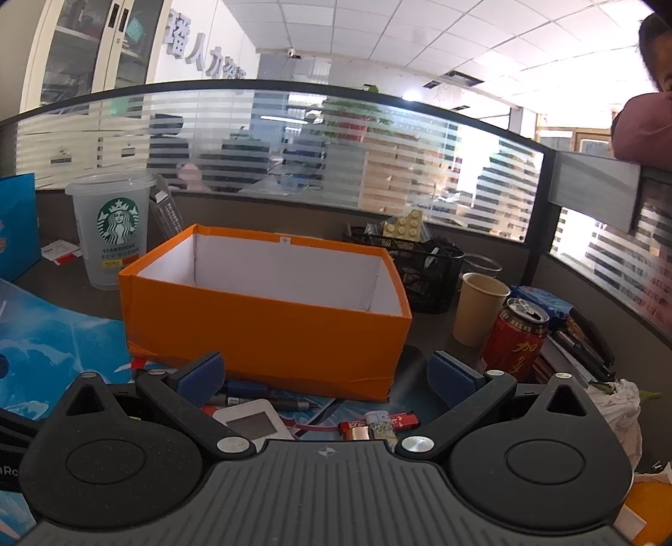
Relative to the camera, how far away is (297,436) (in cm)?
25.4

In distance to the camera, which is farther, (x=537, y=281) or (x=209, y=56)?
(x=209, y=56)

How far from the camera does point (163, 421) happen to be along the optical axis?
2.62 inches

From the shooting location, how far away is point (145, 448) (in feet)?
0.160

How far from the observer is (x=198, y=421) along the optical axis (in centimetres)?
6.3

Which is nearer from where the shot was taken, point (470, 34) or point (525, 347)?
point (525, 347)

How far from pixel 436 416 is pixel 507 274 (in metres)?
0.441

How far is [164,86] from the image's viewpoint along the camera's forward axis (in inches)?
18.27

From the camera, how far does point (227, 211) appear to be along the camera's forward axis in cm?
55.8

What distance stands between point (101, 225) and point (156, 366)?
240 millimetres

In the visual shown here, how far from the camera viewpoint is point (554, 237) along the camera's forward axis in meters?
0.524

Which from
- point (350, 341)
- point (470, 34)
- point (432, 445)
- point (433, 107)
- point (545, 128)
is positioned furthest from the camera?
point (545, 128)

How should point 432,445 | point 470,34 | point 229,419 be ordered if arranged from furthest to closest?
point 470,34 → point 229,419 → point 432,445

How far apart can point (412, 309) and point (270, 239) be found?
26.0 cm

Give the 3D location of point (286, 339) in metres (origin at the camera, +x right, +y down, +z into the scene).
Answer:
(-0.034, 0.055, 0.277)

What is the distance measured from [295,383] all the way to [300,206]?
34.8 centimetres

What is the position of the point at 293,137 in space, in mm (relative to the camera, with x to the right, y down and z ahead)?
(-54, -250, 515)

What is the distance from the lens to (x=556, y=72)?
7.833ft

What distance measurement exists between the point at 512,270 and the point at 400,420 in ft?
1.609

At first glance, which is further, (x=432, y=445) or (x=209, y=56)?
(x=209, y=56)

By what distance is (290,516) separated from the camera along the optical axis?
3.8 cm

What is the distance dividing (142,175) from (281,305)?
14.48 inches

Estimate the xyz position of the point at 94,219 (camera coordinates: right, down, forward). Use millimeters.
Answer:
(-339, -88, 367)
